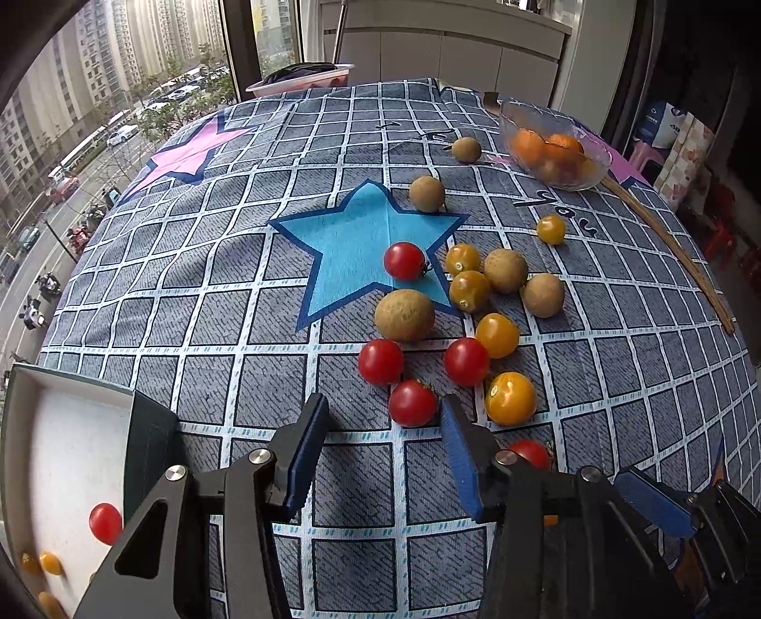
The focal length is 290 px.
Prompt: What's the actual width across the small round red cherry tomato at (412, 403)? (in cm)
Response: 2.0 centimetres

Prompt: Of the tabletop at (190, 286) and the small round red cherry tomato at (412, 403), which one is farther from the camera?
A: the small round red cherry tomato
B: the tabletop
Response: B

